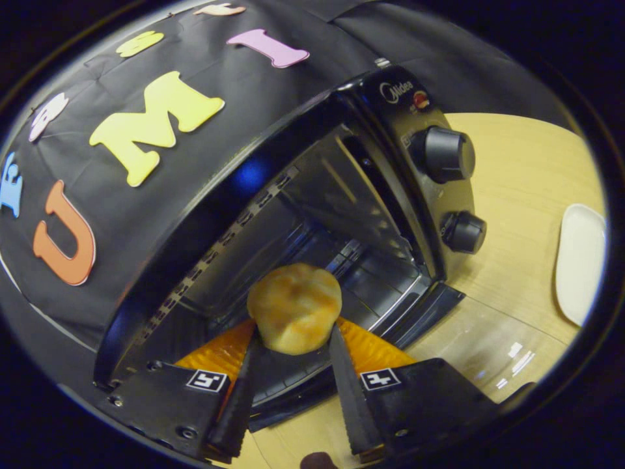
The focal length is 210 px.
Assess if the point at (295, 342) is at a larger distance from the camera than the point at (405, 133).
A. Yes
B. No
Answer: A.
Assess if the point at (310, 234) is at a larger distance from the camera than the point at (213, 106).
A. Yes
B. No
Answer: B.
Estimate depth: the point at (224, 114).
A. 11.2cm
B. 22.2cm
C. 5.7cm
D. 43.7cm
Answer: D.
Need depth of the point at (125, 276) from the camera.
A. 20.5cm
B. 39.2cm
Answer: B.
